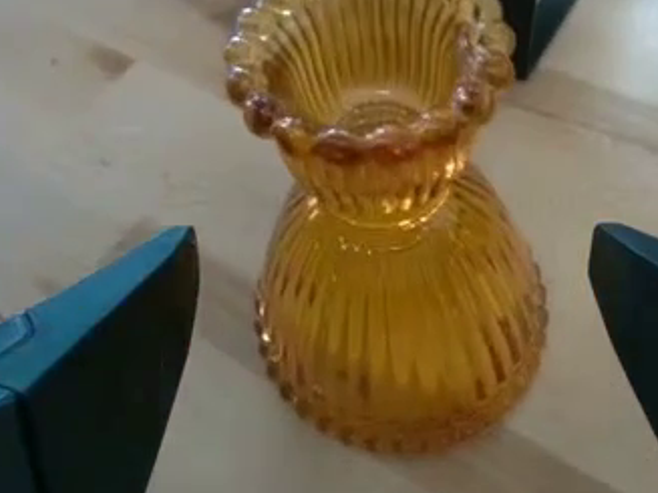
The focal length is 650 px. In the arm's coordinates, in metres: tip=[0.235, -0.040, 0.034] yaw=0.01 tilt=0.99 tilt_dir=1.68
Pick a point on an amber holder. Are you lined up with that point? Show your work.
Amber holder: at (383, 296)
Going straight down, the gripper lands at: (412, 263)
Error right in the picture ≈ -0.007 m
Error up in the picture ≈ 0.000 m
Picture right, in the arm's axes = (cos(yaw), sin(yaw)) = (cos(0.01), sin(0.01)) = (1.000, 0.010)
Picture up, in the arm's axes = (-sin(yaw), cos(yaw)) = (-0.010, 1.000)
Move = error right × picture right + error up × picture up = -0.007 × (1.000, 0.010) + 0.000 × (-0.010, 1.000) = (-0.007, 0.000) m
Goal = tip + move = (0.235, -0.040) + (-0.007, 0.000) = (0.228, -0.040) m
Distance to move = √((-0.007)² + 0.000²) = 0.007 m
Lined up (within 0.02 m)? 0.007 < 0.02, so yes
